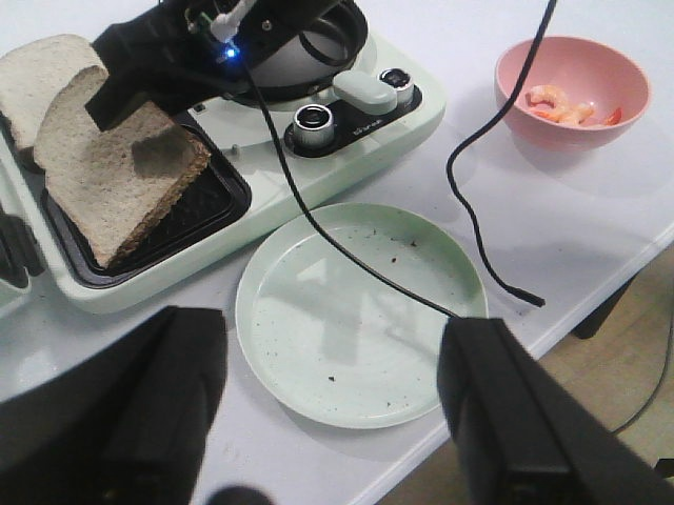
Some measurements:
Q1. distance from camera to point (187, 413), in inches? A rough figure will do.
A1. around 3 in

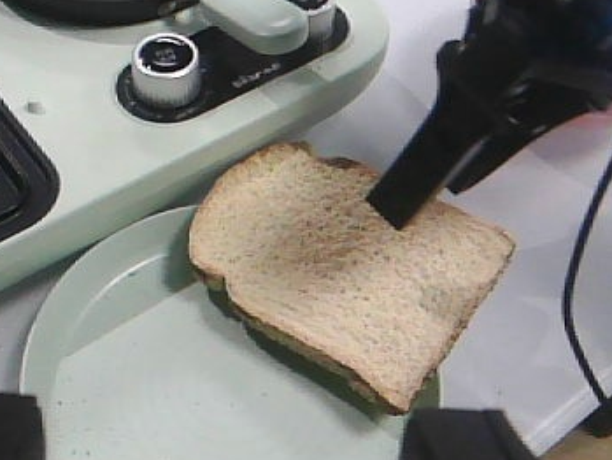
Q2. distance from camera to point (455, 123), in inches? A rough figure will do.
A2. around 13 in

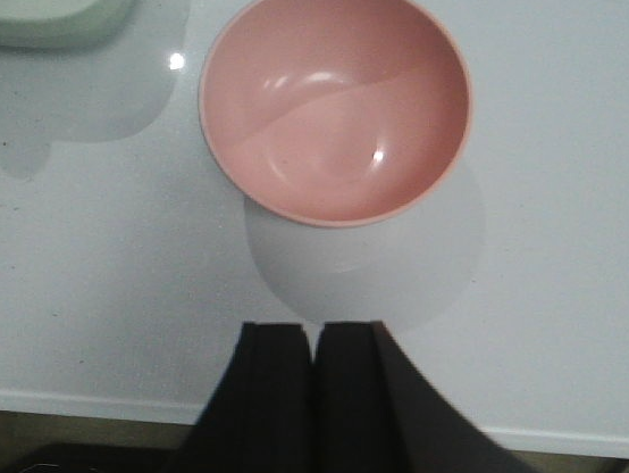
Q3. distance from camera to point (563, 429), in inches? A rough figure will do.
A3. around 12 in

